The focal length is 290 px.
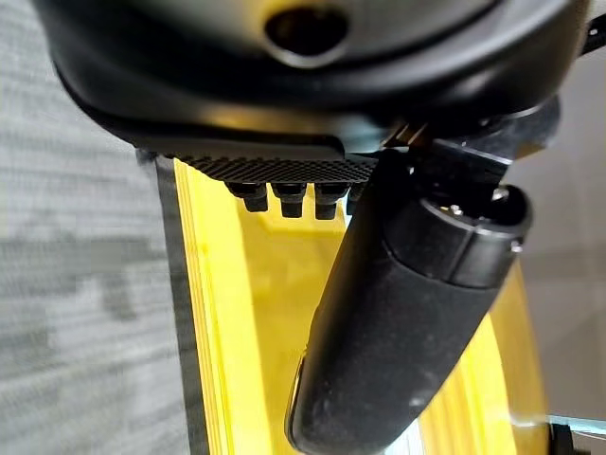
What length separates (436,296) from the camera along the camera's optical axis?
0.226 ft

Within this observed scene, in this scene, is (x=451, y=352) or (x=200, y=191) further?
(x=200, y=191)

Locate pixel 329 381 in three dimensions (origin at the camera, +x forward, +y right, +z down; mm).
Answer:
(84, 4, 42)

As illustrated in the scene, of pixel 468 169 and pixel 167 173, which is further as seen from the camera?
pixel 167 173

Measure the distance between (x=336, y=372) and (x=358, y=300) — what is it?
2.4 cm

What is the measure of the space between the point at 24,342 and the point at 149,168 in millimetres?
394

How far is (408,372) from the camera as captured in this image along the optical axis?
0.08m

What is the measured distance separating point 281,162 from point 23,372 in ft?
2.12

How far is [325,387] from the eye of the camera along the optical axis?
0.09 metres

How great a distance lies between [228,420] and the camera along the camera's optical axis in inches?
18.19

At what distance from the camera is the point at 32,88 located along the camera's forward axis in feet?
1.72

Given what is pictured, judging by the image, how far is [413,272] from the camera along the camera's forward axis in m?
0.07

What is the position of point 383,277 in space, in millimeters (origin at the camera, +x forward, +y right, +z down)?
(70, 16, 9)

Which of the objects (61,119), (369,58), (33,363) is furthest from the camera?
(61,119)

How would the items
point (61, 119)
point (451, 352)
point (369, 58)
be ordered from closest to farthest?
point (369, 58), point (451, 352), point (61, 119)

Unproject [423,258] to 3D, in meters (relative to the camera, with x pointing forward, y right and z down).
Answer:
(0.066, 0.025, 0.005)

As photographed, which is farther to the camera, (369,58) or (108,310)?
(108,310)

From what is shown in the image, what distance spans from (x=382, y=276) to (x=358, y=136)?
3.3cm

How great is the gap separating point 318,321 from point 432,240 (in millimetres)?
42

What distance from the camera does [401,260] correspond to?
68 millimetres

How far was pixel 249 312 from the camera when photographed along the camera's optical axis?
0.53 meters

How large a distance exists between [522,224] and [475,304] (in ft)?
0.07

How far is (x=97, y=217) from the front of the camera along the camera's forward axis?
56.9 centimetres
